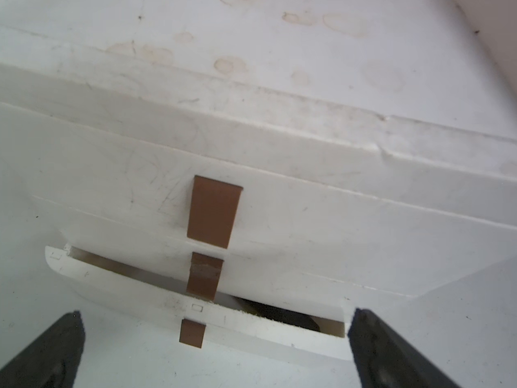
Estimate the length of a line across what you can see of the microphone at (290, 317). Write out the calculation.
True size ≈ 5.6 cm
Edges: (248, 307), (318, 325)
Apparent size = sqrt((318 - 248)^2 + (325 - 307)^2) = 72 px
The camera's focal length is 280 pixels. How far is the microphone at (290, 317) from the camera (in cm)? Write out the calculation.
Depth = focal length * true size / apparent size = 280 * 5.6 / 72 = 21.8 cm
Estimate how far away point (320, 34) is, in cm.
13.2
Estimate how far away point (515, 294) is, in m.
0.315
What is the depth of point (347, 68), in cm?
11.9
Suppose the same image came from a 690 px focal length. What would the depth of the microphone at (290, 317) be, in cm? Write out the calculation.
Depth = focal length * true size / apparent size = 690 * 5.6 / 72 = 53.7 cm
